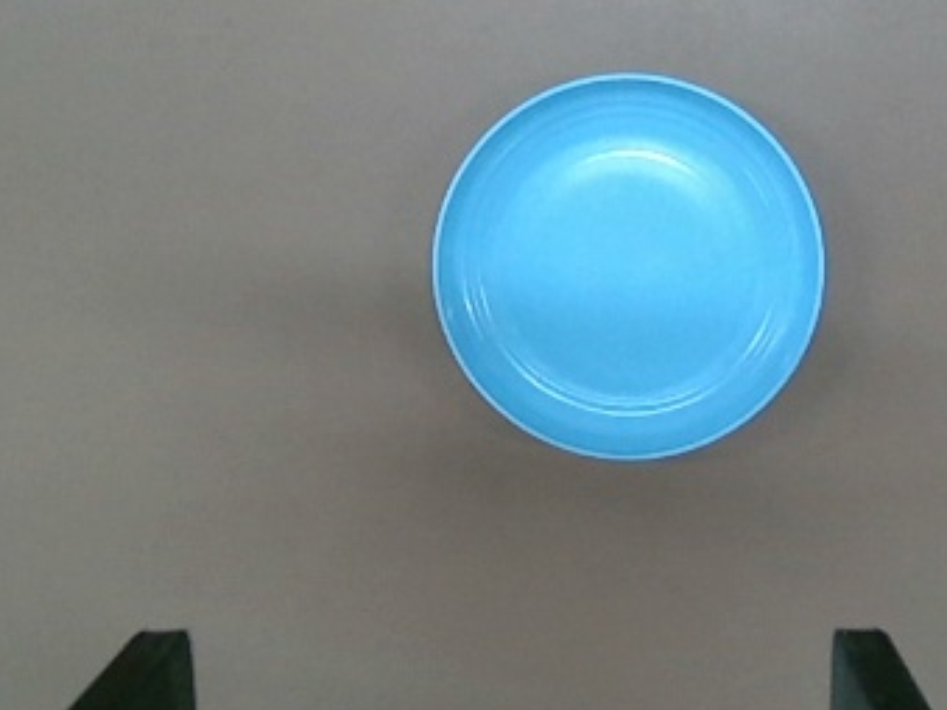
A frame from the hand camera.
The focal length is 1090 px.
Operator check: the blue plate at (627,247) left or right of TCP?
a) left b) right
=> b) right
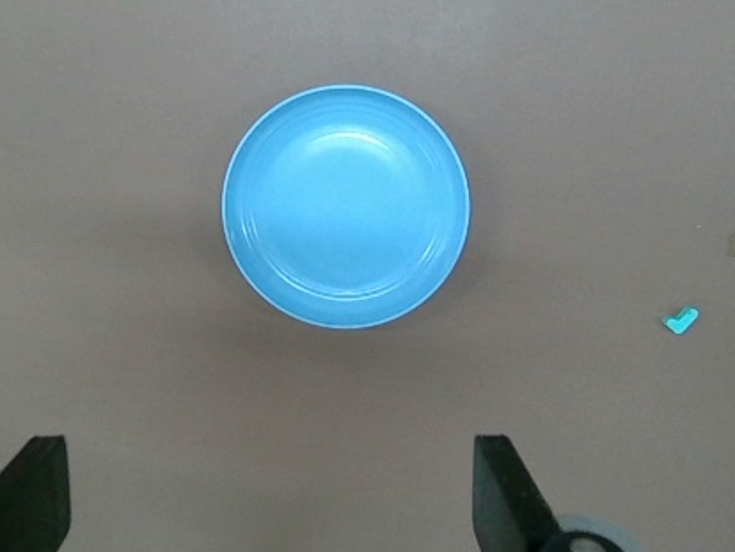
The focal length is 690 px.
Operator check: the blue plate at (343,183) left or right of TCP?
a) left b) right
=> b) right
